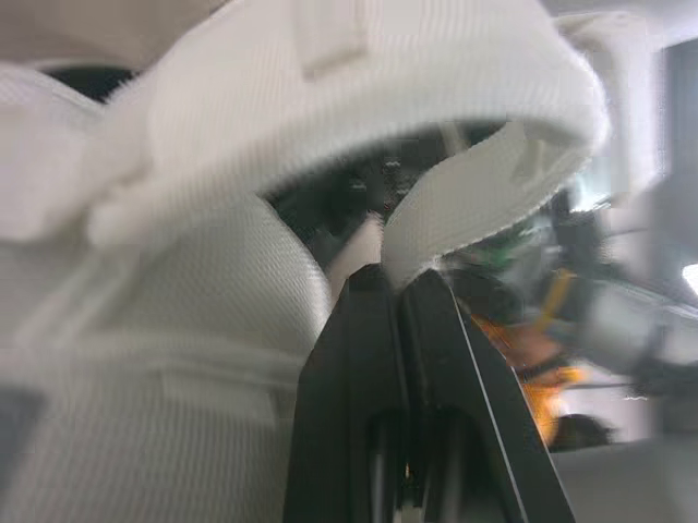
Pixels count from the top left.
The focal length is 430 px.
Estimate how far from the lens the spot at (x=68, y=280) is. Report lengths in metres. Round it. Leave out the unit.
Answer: 0.06
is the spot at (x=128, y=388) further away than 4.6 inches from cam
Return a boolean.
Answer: false
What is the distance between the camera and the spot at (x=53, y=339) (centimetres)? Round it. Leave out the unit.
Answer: 6
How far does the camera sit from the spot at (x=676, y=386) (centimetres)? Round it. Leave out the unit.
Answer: 28
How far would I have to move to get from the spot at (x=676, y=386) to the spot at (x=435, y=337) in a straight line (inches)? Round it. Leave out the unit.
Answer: 12
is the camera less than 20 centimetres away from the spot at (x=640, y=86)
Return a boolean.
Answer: true
